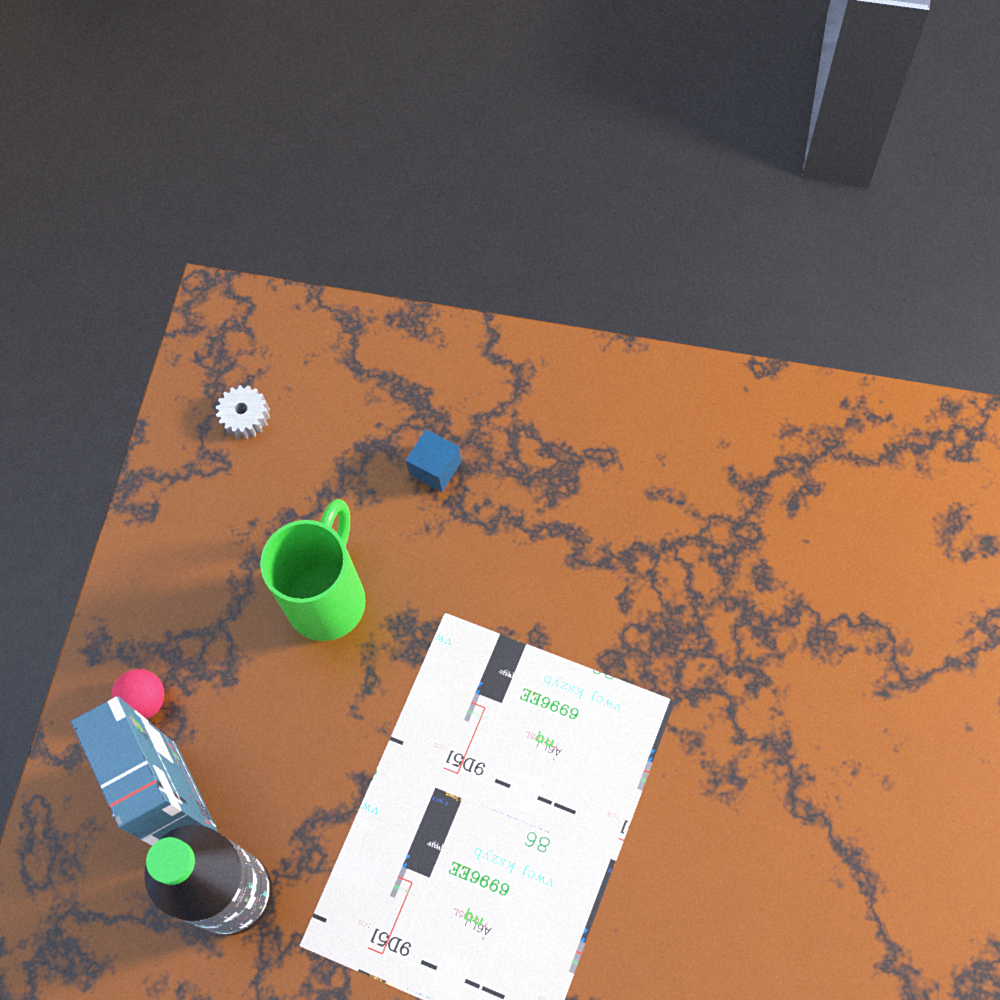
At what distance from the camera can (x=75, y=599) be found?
2.212 metres

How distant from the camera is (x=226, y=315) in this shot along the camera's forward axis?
1374 millimetres

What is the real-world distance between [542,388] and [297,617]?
0.316 meters

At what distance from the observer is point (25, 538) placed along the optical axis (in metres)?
2.252

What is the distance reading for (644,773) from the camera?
1.201 meters

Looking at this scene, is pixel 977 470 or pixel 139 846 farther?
pixel 977 470

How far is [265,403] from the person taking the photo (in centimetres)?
132.0

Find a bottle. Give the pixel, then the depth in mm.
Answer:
(207,880), 1024 mm

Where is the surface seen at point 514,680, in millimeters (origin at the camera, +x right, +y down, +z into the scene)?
(12, 153, 1235)

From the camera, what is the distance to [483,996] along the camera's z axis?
1.144 metres

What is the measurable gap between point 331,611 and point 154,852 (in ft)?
0.866

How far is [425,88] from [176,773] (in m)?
1.664

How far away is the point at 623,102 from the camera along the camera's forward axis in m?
2.494

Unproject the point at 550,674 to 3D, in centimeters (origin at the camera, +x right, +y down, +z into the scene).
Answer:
(4.3, 14.8, 123.5)

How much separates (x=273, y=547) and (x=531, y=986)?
15.86 inches

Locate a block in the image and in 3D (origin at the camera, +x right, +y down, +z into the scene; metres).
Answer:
[433, 460], at (-0.058, -0.034, 1.274)

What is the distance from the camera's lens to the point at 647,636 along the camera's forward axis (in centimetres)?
124.4

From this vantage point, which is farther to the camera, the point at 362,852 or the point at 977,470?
the point at 977,470
